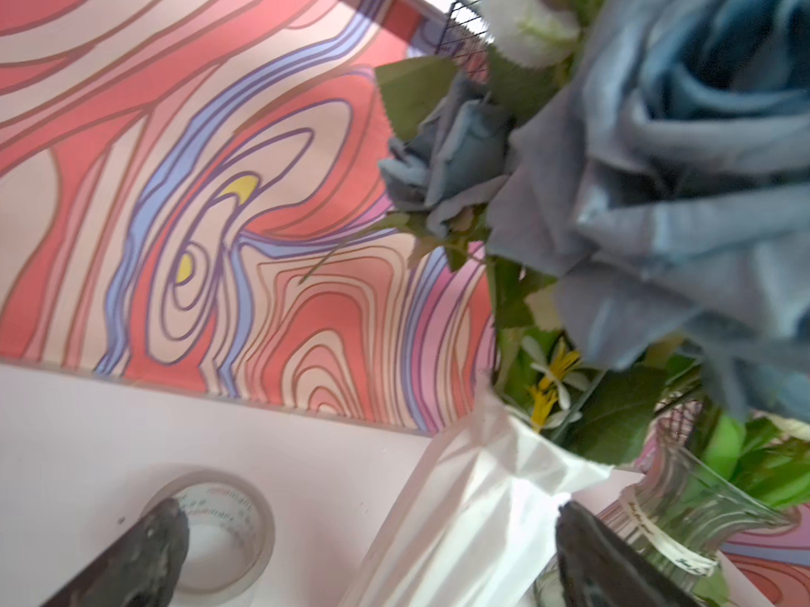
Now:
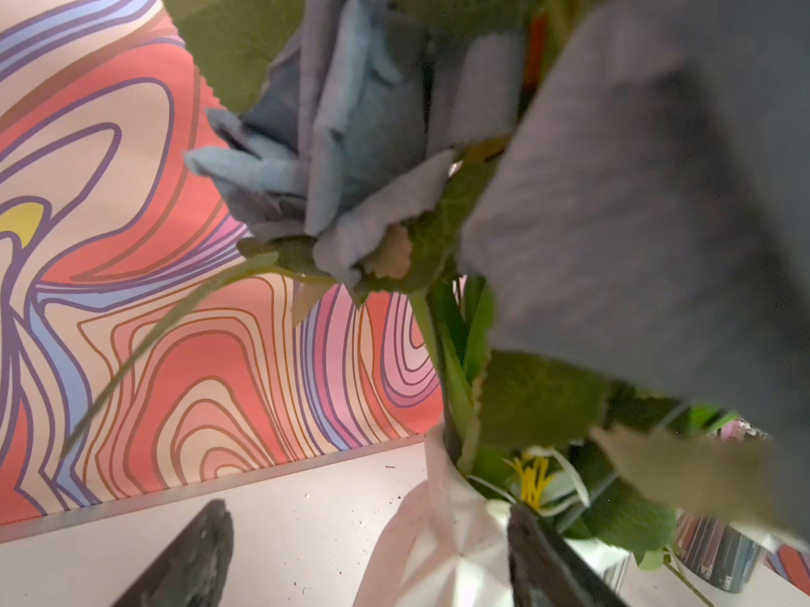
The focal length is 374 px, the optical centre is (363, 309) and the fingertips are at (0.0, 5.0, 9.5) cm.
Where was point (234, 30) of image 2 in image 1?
[411, 89]
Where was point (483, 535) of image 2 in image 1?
[500, 430]
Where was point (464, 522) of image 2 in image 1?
[490, 420]
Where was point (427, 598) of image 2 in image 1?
[454, 469]
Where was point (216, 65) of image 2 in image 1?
[396, 108]
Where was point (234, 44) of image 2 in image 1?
[409, 97]
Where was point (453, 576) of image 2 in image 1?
[475, 458]
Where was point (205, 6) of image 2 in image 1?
[395, 81]
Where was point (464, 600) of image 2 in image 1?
[479, 474]
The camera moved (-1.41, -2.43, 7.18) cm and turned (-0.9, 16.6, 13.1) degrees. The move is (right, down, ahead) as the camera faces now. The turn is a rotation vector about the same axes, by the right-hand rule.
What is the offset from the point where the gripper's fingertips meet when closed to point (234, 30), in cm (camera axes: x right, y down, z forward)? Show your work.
In image 1: (411, 89)
Lens distortion: small, but non-square pixels can throw off triangulation
Depth by eye: about 10.1 cm
Right of the camera: about -3.5 cm
Down from the camera: about -7.1 cm
From the fingertips = (right, down, depth) - fingertips = (-3.5, -7.1, 10.1) - (0.0, 5.0, 9.5) = (-3.5, -12.1, 0.6) cm
Would closing now pinch that exact spot? no
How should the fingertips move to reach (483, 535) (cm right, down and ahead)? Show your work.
In image 1: (500, 430)
Lens distortion: small
Without the rotation = (500, 430) rotated by (0.9, -16.6, -13.1) degrees = (408, 396)
Disparity in y = 396 - 535 = -139 px
Pixels from centre = 396 - 309 = 87 px
Depth = (focal length * move down - pixels from centre * move ahead) / disparity = (374 * (-2.43) - 87 * 7.18) / (-139) = (-908.82 - 624.66) / (-139) = -1533.48 / (-139) = 11.0 cm
Right of the camera: about 3.5 cm
Down from the camera: about 6.2 cm
From the fingertips = (right, down, depth) - fingertips = (3.5, 6.2, 11.0) - (0.0, 5.0, 9.5) = (3.5, 1.2, 1.5) cm
Would closing now pinch that exact spot? maybe
